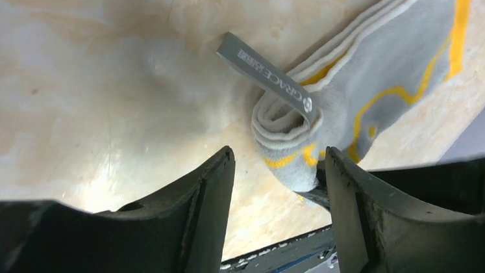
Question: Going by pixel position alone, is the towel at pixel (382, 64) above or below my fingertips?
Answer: Above.

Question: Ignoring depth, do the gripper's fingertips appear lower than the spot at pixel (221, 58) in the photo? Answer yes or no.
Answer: Yes.

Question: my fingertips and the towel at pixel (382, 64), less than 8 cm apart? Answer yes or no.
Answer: No.

